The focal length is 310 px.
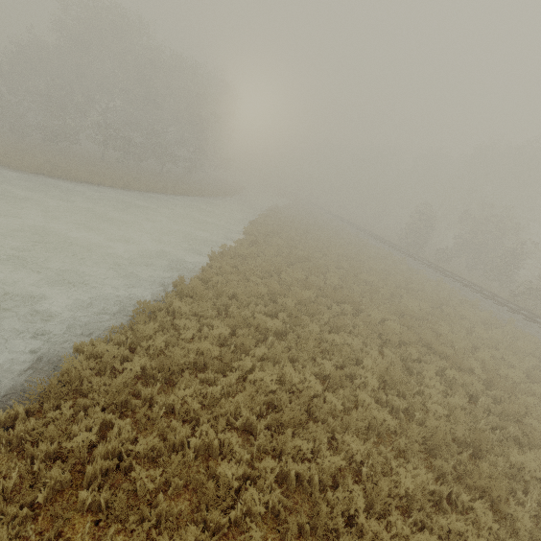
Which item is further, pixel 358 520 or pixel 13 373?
pixel 13 373

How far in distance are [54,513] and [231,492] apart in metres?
2.27

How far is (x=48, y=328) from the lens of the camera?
25.1 feet

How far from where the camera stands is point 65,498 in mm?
4349

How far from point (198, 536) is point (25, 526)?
2128 millimetres

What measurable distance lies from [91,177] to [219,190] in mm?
19410

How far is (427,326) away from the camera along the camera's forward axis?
13344 millimetres

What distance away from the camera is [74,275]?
1065 cm

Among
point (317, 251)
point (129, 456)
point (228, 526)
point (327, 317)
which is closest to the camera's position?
point (228, 526)

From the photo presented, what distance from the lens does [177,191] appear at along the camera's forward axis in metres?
31.4

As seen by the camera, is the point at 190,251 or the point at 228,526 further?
the point at 190,251

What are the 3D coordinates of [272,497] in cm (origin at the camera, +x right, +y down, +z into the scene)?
(4, 339, 476)

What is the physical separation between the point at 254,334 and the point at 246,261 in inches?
255

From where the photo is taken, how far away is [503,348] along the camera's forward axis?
44.5 feet

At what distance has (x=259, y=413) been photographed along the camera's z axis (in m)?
6.23

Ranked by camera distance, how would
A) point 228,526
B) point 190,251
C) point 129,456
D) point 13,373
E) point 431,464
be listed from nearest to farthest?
point 228,526 → point 129,456 → point 13,373 → point 431,464 → point 190,251

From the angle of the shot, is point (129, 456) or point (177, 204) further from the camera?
point (177, 204)

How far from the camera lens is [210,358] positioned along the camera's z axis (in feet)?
25.4

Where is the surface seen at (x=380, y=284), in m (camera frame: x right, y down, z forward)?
(6.21, 0.76, 17.39)
